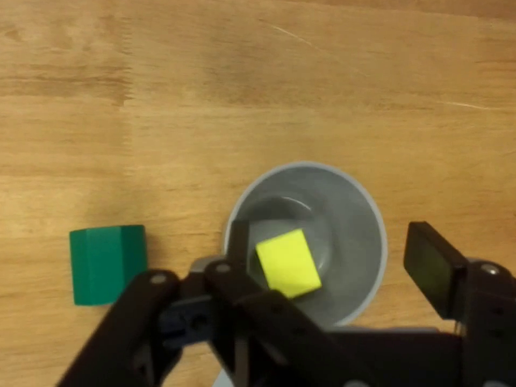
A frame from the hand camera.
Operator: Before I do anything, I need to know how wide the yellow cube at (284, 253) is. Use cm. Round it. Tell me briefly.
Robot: Roughly 3 cm.
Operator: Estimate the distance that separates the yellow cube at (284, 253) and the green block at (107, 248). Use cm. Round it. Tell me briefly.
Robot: Straight line: 9 cm.
